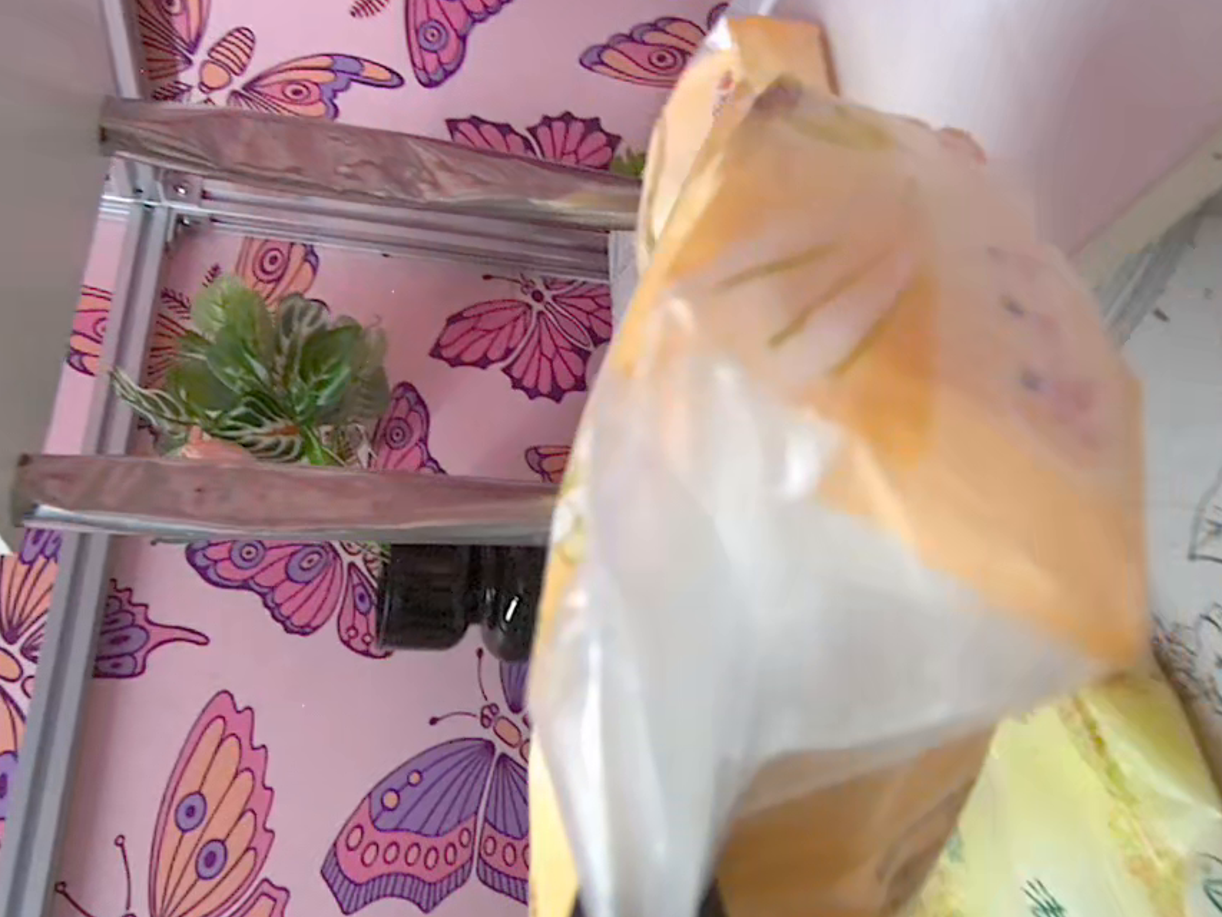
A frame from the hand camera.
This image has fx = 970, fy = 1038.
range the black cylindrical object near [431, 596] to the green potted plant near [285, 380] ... 16.5 cm
